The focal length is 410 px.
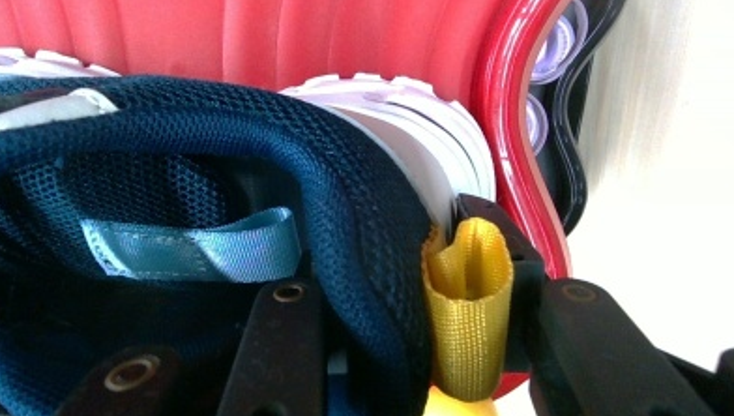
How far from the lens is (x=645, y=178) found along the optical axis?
38.8 centimetres

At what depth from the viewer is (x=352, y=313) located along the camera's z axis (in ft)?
0.231

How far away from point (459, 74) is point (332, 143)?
8.1 centimetres

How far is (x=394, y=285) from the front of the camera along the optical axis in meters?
0.071

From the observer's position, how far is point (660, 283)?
0.403 metres

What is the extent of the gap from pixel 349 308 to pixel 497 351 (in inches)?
1.07

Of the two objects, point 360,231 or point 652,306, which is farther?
point 652,306

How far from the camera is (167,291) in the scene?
92mm

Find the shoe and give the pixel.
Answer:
(208, 165)

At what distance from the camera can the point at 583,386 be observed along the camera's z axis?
2.04 inches

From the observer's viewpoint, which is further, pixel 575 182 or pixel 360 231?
pixel 575 182

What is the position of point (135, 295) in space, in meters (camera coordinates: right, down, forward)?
(-0.052, 0.019, 0.092)

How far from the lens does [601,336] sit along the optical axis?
6.0 centimetres

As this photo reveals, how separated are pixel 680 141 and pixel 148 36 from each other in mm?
434

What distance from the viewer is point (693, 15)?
0.345 meters

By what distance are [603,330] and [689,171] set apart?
411 millimetres

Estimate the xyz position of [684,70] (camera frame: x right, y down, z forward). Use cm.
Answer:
(28.5, -12.4, 35.6)

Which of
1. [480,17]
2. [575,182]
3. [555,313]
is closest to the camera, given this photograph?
[555,313]
